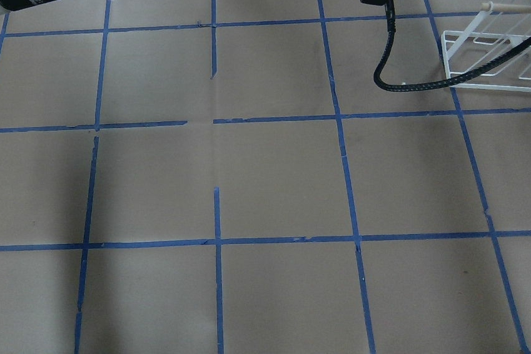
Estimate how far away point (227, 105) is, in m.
0.900
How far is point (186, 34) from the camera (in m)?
0.980
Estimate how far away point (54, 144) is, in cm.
88.4
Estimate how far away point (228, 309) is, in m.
0.738
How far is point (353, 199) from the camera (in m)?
0.803
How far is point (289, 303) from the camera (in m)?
0.738
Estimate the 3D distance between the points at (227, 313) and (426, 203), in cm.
41.0
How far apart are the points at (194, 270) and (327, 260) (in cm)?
23.4
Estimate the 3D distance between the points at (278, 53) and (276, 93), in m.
0.098
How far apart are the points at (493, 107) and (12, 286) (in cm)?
96.8
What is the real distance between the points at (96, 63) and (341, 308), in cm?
68.2
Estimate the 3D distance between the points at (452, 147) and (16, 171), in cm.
84.7
